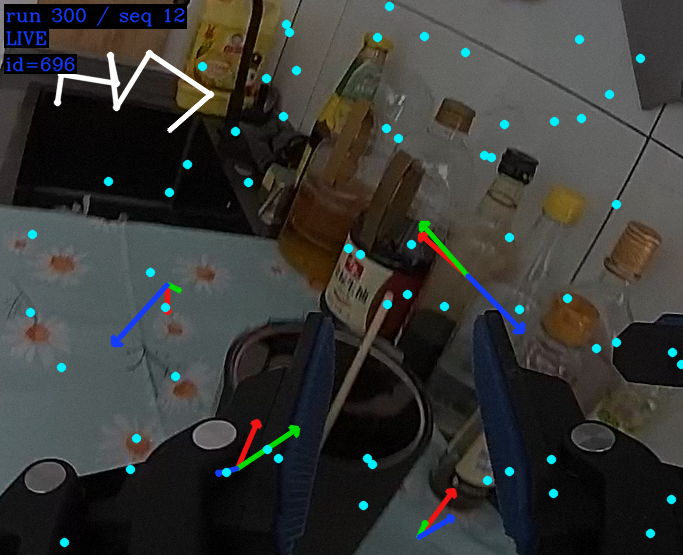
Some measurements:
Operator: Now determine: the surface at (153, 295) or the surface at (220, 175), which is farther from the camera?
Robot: surface at (220, 175)
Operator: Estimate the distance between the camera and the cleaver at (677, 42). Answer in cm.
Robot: 36.1
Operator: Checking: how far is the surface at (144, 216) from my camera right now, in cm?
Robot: 101.2
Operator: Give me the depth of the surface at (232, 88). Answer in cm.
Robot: 99.0
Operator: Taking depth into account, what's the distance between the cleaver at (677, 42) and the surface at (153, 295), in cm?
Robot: 52.1
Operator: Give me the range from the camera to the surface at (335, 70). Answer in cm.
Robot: 86.7
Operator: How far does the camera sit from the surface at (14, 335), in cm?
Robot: 42.3
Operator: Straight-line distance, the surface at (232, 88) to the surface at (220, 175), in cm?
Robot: 23.1
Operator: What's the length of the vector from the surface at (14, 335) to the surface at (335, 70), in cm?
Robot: 64.4
